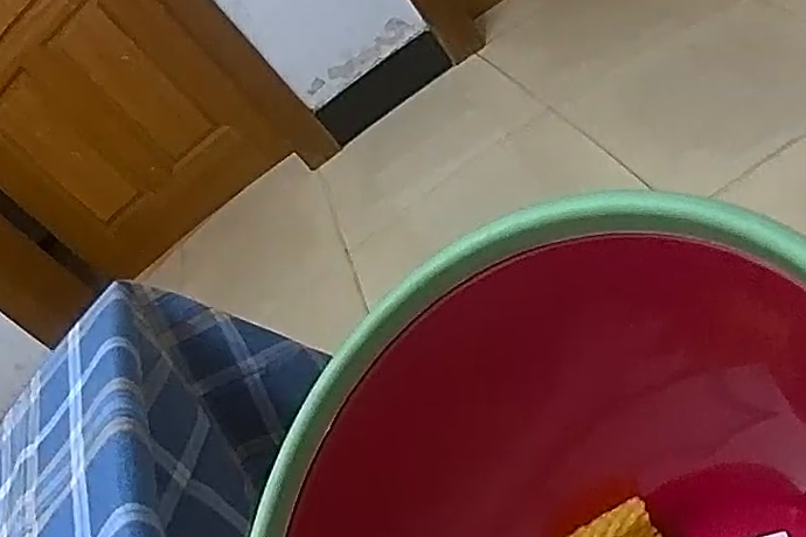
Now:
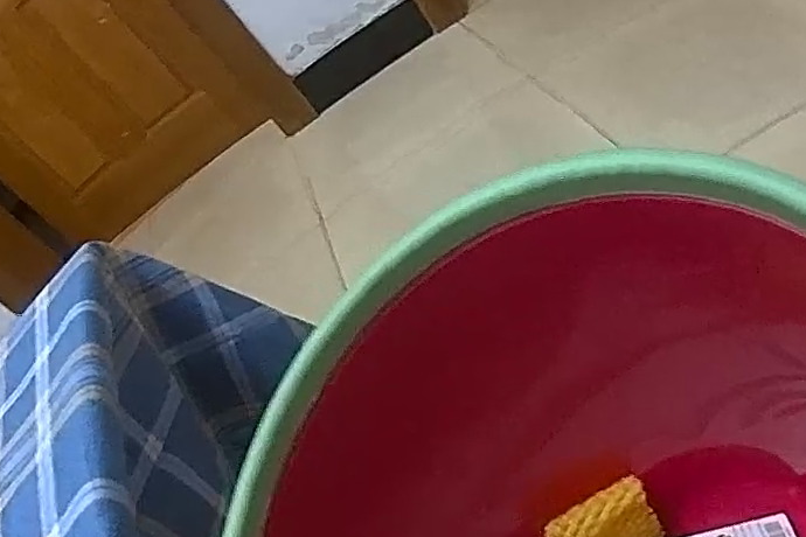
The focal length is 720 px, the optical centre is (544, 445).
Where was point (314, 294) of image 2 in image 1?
[337, 326]
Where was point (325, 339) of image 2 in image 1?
[337, 372]
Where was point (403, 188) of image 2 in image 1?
[426, 220]
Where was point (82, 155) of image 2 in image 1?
[110, 190]
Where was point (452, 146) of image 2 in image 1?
[473, 177]
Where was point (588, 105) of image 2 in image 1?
[604, 134]
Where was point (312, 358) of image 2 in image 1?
[325, 391]
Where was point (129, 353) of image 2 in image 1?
[158, 386]
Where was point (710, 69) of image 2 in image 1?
[723, 95]
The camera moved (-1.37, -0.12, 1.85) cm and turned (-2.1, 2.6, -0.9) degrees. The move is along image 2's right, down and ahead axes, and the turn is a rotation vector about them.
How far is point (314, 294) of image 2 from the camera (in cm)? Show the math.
Same point in image 1: (337, 326)
Lens distortion: too large to triangulate
Depth by eye ≈ 120.7 cm
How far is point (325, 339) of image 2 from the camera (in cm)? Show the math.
Same point in image 1: (337, 372)
Lens distortion: too large to triangulate
Depth by eye ≈ 24.3 cm
